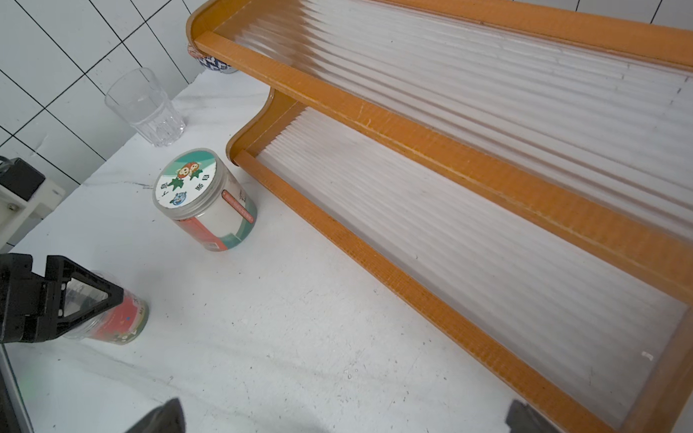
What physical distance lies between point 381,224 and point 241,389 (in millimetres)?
212

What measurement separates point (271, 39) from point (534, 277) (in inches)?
12.97

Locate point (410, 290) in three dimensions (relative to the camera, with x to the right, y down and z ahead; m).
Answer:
(0.059, 0.065, 0.311)

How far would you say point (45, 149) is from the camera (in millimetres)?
574

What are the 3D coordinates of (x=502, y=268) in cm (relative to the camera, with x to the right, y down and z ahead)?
(14.6, 4.6, 31.6)

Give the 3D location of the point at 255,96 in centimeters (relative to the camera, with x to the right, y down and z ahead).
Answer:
(-15.4, -18.8, 57.6)

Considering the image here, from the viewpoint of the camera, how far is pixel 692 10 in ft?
1.194

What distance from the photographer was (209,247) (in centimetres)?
41.3

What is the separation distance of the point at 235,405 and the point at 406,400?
6.40 inches

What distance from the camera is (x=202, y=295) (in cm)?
39.1

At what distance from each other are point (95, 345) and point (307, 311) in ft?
0.886

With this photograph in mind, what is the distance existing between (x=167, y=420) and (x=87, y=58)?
2.280 feet

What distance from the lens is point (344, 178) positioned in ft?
1.398

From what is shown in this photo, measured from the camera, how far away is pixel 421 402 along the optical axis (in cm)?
27.5

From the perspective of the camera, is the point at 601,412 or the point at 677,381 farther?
the point at 601,412

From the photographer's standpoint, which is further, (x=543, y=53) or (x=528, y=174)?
(x=543, y=53)

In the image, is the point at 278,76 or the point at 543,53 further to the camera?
the point at 278,76

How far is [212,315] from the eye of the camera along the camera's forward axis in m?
0.373

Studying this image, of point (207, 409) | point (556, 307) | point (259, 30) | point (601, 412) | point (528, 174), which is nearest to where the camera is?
point (528, 174)

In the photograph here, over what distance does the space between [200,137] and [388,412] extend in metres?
0.479

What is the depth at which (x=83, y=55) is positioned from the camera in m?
0.570

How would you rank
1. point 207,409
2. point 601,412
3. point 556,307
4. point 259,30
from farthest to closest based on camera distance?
1. point 259,30
2. point 207,409
3. point 556,307
4. point 601,412

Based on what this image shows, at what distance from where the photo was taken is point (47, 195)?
0.866 ft
